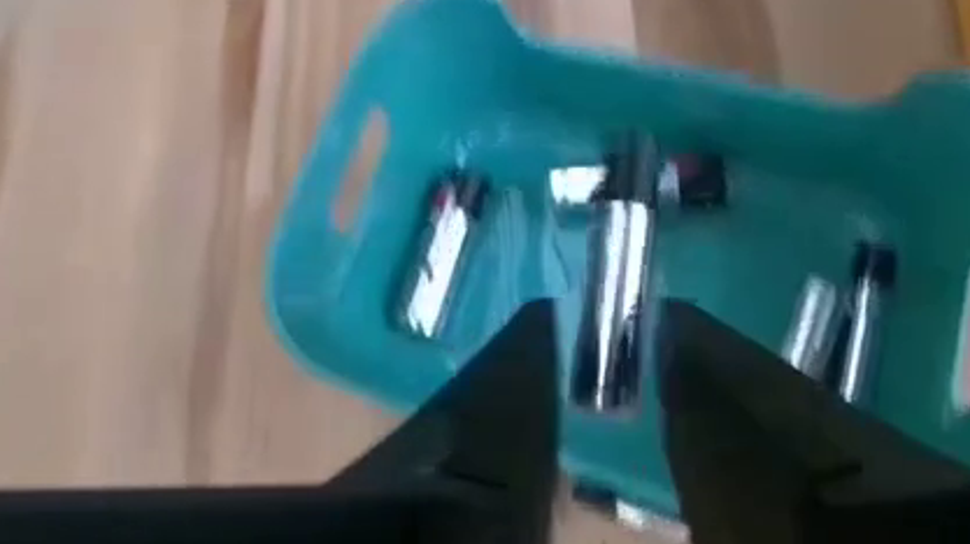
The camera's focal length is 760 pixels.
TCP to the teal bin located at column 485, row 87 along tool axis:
12.2 centimeters
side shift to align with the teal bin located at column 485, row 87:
left 2.7 centimeters
